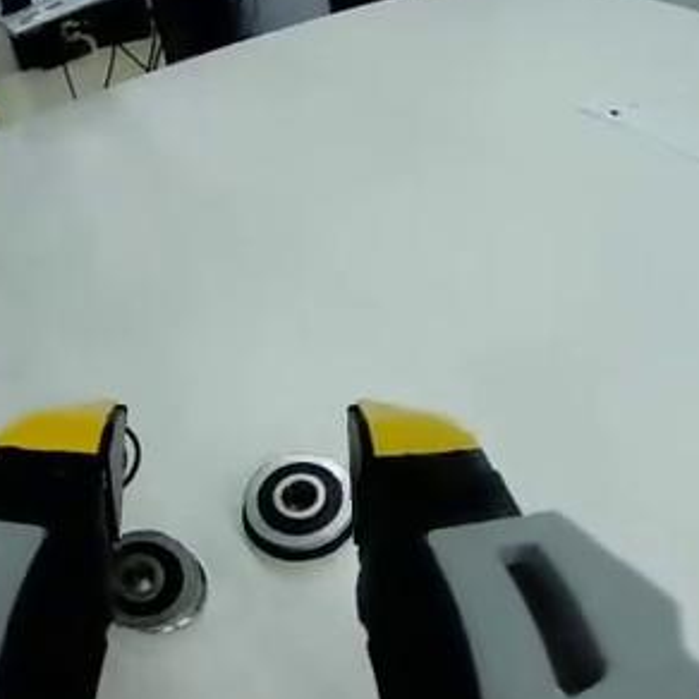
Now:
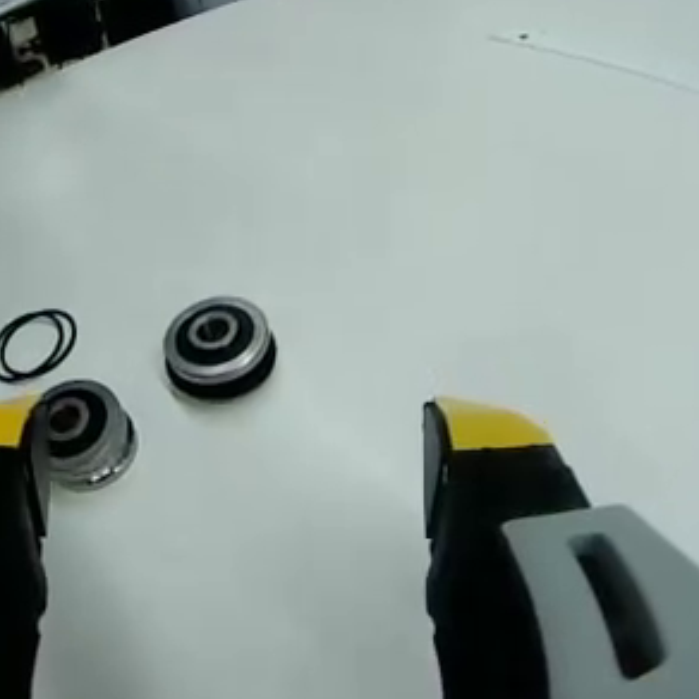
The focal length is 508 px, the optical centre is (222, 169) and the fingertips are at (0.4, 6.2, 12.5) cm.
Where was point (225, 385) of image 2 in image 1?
[305, 550]
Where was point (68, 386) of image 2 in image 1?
[141, 538]
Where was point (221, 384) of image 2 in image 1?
[301, 548]
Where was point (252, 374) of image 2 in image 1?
[333, 542]
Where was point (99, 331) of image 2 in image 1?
[167, 467]
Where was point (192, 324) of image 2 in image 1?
[277, 484]
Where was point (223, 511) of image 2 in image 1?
[293, 666]
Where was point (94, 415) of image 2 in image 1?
[169, 576]
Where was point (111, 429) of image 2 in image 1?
[186, 591]
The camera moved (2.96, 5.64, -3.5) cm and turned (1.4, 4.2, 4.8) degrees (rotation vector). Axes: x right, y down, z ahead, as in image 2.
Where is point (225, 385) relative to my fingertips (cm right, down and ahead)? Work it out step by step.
Match in image 1: (305, 550)
Lens distortion: too large to triangulate
Depth ~ 17.3 cm
Right of the camera ~ 0.1 cm
Down from the camera ~ 7.9 cm
Offset = (right, down, depth) - fingertips = (0.1, 7.9, 17.3) - (0.4, 6.2, 12.5) = (-0.3, 1.7, 4.8) cm
Between the fingers? no
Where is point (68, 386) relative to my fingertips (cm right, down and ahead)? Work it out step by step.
Match in image 1: (141, 538)
Lens distortion: too large to triangulate
Depth ~ 17.7 cm
Right of the camera ~ -6.0 cm
Down from the camera ~ 8.4 cm
Offset = (right, down, depth) - fingertips = (-6.0, 8.4, 17.7) - (0.4, 6.2, 12.5) = (-6.4, 2.2, 5.2) cm
Between the fingers? no
